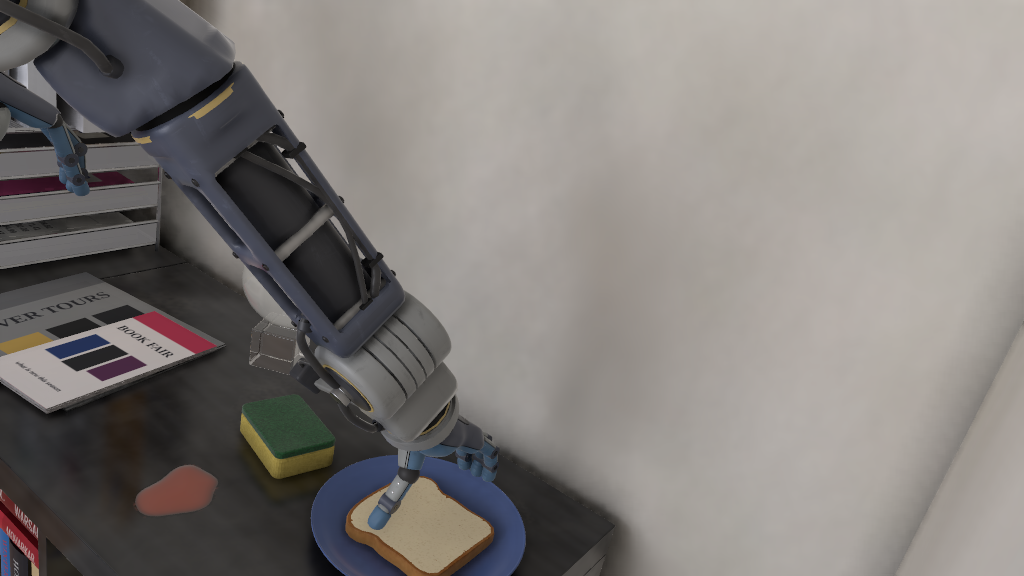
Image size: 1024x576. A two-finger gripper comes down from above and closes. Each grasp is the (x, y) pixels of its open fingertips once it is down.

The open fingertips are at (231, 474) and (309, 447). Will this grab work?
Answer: No

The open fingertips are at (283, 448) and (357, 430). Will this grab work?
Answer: No

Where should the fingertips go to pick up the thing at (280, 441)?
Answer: [[262, 475], [336, 448]]

